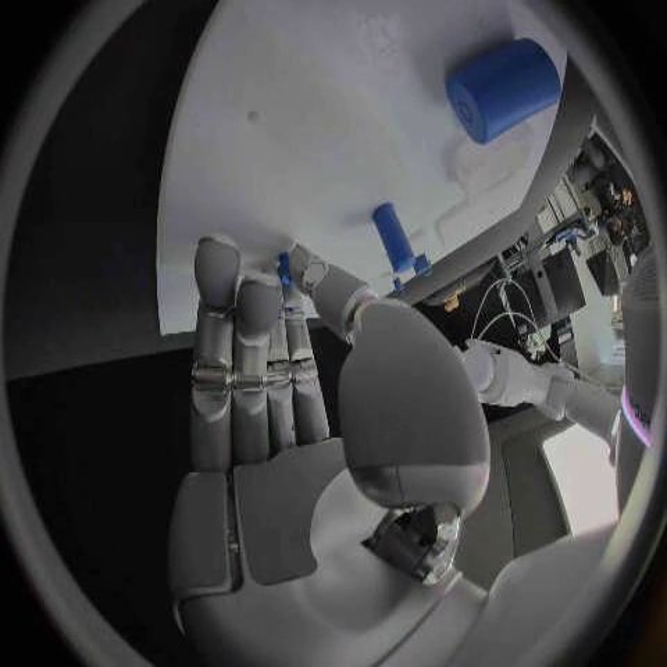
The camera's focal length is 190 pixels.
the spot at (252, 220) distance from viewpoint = 94 millimetres
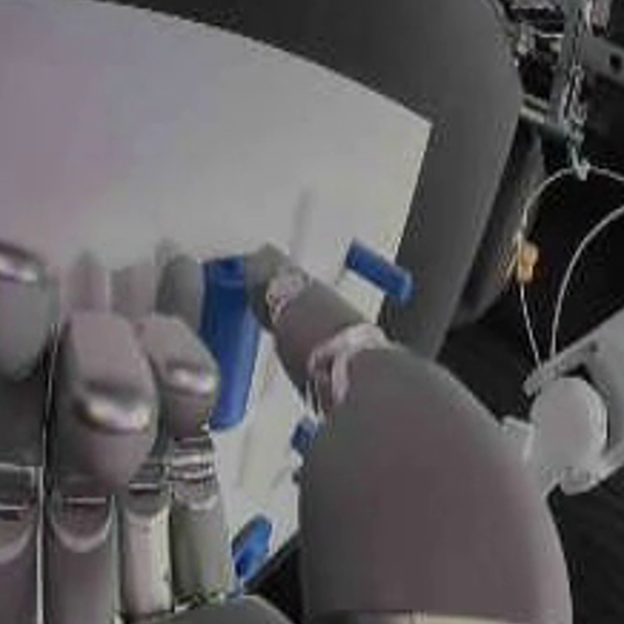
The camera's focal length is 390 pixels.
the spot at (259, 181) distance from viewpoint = 169 millimetres
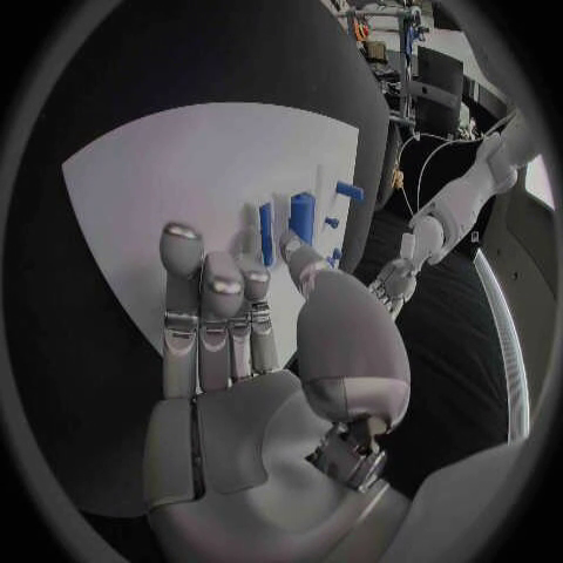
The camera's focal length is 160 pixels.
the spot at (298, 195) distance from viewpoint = 146 millimetres
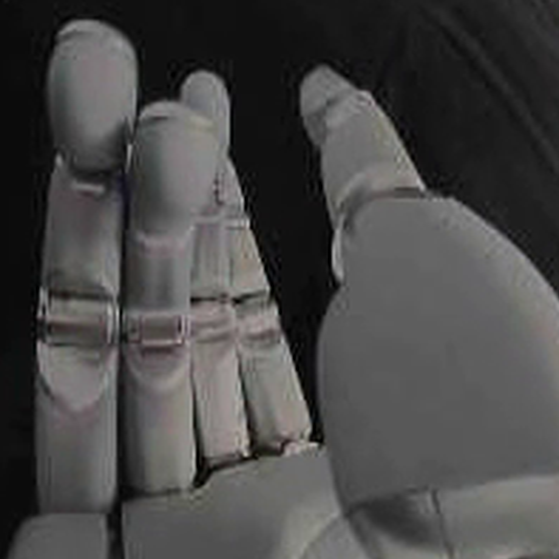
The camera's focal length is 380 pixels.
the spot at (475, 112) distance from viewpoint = 857 millimetres
